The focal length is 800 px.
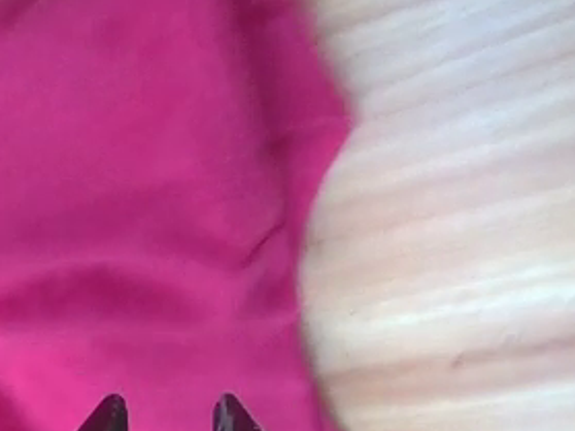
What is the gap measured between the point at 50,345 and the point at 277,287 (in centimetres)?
7.0

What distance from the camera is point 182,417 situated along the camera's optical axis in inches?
9.41

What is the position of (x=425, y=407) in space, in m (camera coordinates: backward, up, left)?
(-0.235, -0.056, -0.040)

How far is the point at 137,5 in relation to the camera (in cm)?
17.9

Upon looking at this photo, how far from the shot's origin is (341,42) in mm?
185

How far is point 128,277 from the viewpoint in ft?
0.697

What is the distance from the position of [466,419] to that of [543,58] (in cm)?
10.6

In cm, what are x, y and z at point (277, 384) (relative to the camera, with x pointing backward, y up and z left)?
(-23.1, -4.9, 0.3)

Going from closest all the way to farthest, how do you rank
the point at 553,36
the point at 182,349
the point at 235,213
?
the point at 553,36 < the point at 235,213 < the point at 182,349

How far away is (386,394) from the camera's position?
234 millimetres

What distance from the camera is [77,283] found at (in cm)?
21.3

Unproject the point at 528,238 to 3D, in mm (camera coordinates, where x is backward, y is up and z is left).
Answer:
(-208, -6, -59)

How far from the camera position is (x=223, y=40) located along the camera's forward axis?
0.602ft

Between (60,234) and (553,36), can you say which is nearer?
(553,36)

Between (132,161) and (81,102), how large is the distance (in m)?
0.019

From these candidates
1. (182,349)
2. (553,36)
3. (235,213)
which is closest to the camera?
(553,36)

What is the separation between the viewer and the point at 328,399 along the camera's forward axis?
0.773 feet

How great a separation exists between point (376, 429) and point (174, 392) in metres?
0.062

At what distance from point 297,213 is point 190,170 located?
0.096 ft

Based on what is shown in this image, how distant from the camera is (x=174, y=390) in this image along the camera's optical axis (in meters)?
0.233

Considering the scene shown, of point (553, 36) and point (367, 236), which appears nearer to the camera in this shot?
point (553, 36)

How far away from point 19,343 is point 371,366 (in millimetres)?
103

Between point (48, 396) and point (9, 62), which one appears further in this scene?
point (48, 396)
